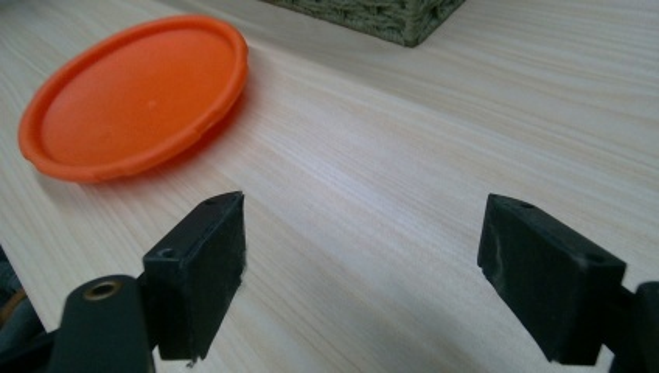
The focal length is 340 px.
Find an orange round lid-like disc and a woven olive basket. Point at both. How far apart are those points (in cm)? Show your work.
Orange round lid-like disc: at (131, 101), depth: about 23.3 cm
Woven olive basket: at (401, 20), depth: about 21.3 cm
Offset in the image plane: about 18.9 cm
Depth offset = 23.3 - 21.3 = 2.0 cm
Straight-line distance = sqrt(offset in the image plane^2 + depth offset^2) = sqrt(18.9^2 + 2.0^2) = 19.0 cm
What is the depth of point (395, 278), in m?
0.140
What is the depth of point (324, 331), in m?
0.133
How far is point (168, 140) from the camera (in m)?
0.178
